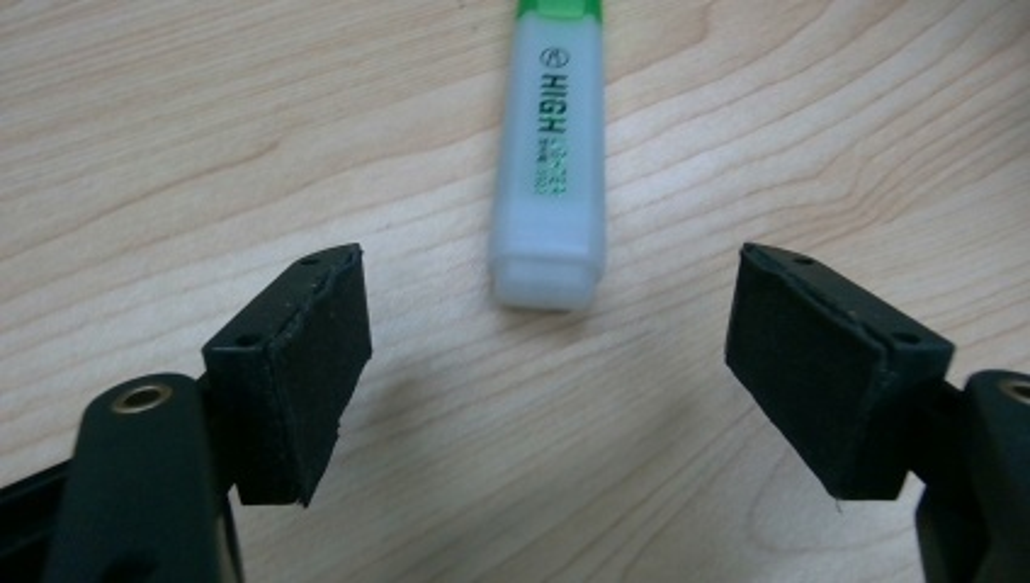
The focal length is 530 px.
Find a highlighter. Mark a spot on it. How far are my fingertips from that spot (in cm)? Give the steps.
Where the fingertips would meet: pixel (538, 268), depth ~ 10.8 cm
Highlighter: pixel (547, 200), depth ~ 11.6 cm
Forward = object depth - fingertip depth = 11.6 - 10.8 = 0.8 cm
Right of the fingertips ~ 0.2 cm
Down from the fingertips ~ -1.5 cm
Distance = sqrt(forward**2 + right**2 + down**2) = sqrt(0.8**2 + 0.2**2 + (-1.5)**2) = 1.7 cm
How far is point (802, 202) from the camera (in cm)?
13.5
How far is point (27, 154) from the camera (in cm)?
13.5
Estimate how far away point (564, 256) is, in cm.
11.1
